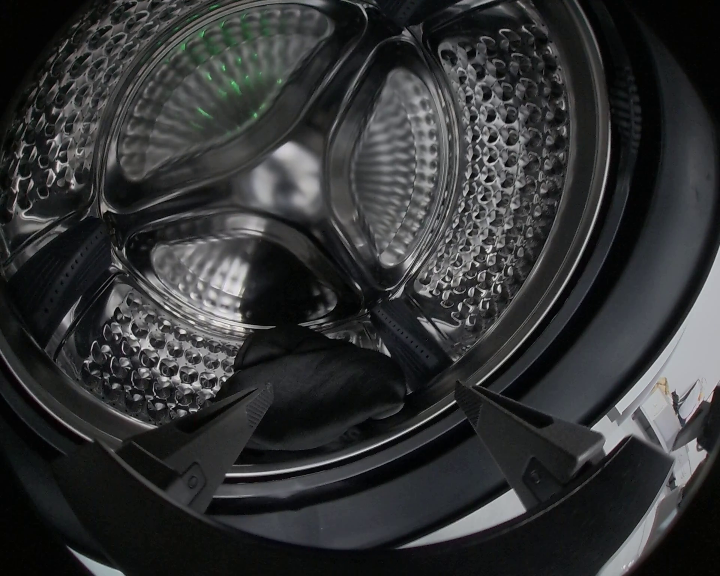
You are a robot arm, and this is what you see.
Prompt: Do you see a dark garment anywhere?
Response: yes

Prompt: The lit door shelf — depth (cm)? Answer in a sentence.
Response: I can't tell, because I don't see any lit door shelf.

